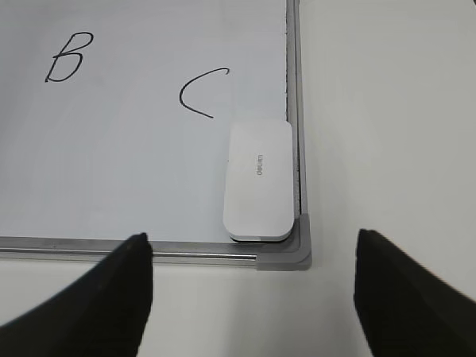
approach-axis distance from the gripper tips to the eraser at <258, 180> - 219mm.
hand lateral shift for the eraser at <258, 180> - 10mm right.
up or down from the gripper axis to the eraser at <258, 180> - Down.
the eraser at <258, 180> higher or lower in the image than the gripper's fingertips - Higher.
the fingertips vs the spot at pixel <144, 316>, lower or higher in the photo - Higher.
